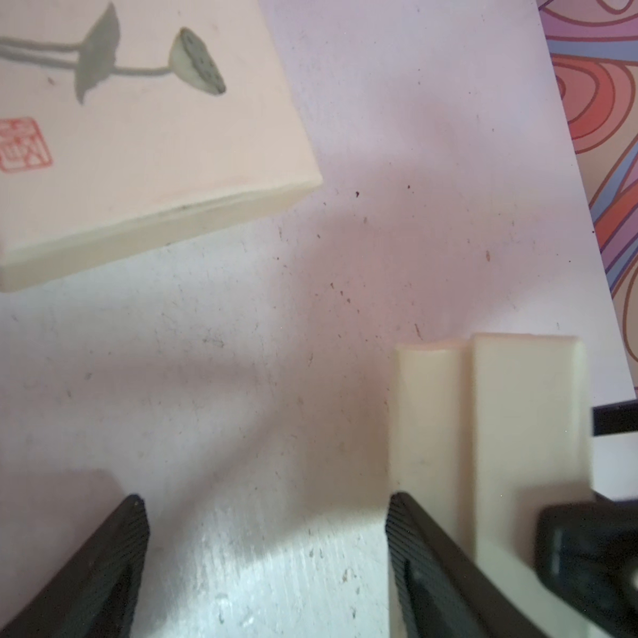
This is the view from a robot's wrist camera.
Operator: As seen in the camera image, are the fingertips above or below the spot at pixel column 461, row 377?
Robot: below
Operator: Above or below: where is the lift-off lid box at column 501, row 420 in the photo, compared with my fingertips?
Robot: above
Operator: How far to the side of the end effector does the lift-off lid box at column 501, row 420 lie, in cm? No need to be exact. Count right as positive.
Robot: 6
